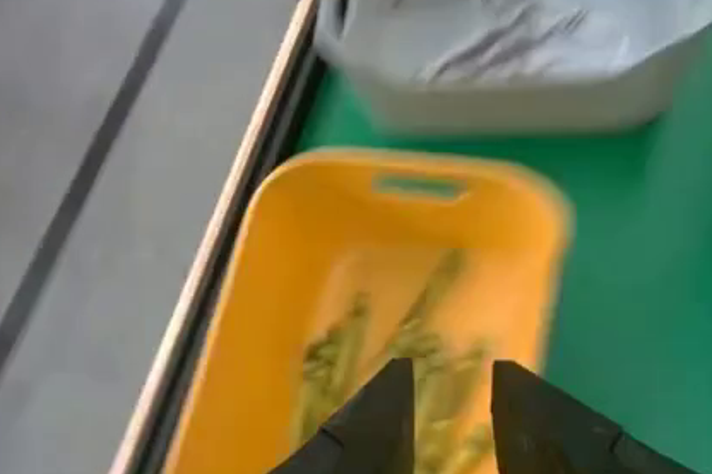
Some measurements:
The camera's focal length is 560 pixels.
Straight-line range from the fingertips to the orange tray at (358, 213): twenty centimetres.
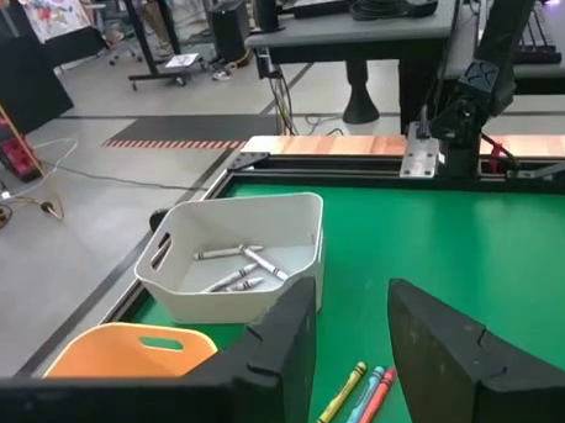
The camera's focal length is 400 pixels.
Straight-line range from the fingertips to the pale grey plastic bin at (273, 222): forty-one centimetres.
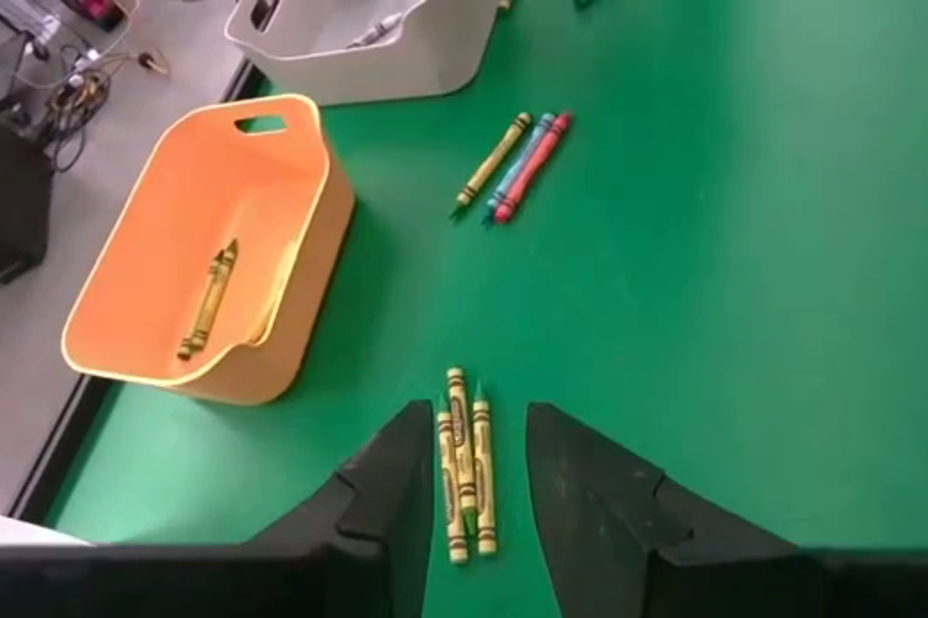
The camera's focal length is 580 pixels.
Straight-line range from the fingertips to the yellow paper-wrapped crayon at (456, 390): twenty-one centimetres.
